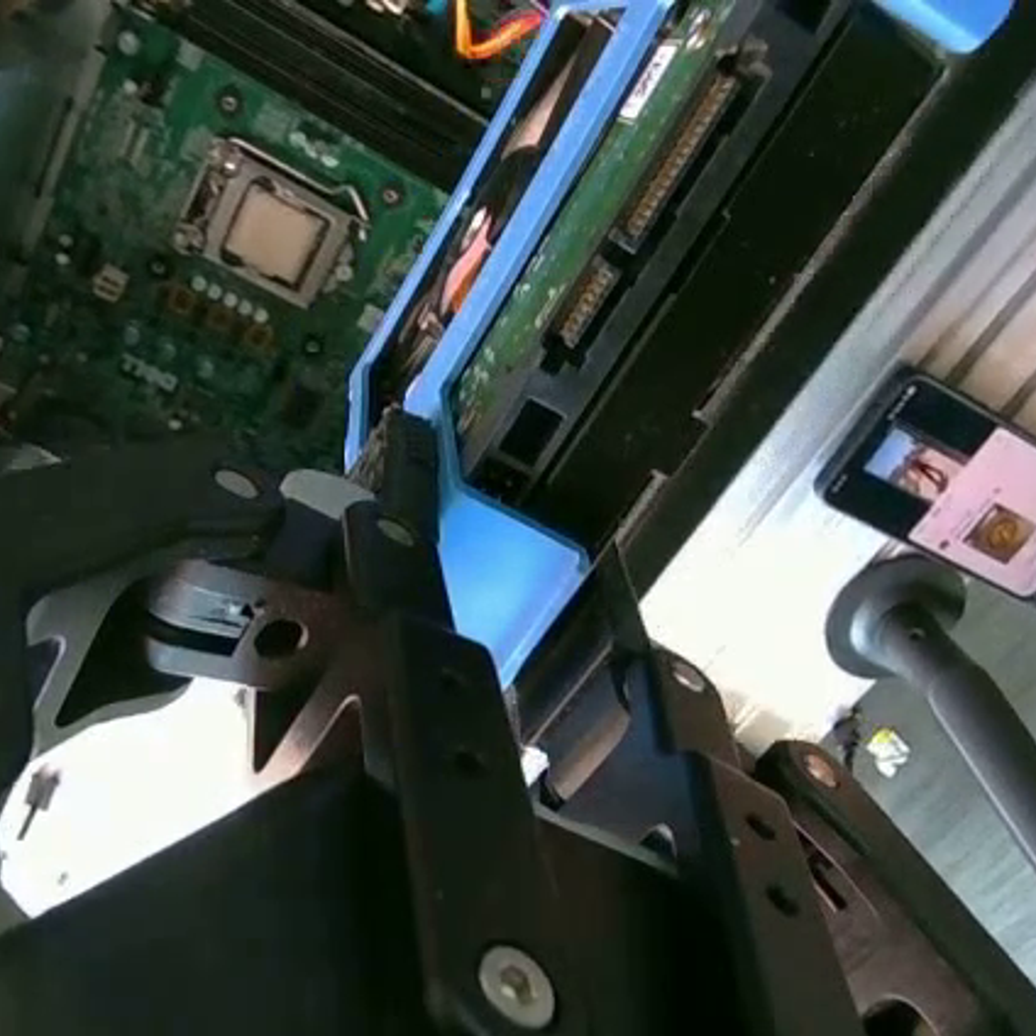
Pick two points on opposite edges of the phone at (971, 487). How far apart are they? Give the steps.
True size ≈ 7.7 cm
Opposite edges: (932, 554), (1009, 423)
Size in the image = √((1009 - 932)² + (554 - 423)²) = 152 px
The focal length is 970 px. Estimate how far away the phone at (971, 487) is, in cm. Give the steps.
Distance = focal length · true size / size in the image = 970 · 7.7 / 152 = 49.1 cm
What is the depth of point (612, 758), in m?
0.119
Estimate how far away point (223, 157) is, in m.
0.398
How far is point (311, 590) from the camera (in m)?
0.106
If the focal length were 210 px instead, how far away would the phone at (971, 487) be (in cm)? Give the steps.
Distance = focal length · true size / size in the image = 210 · 7.7 / 152 = 10.6 cm
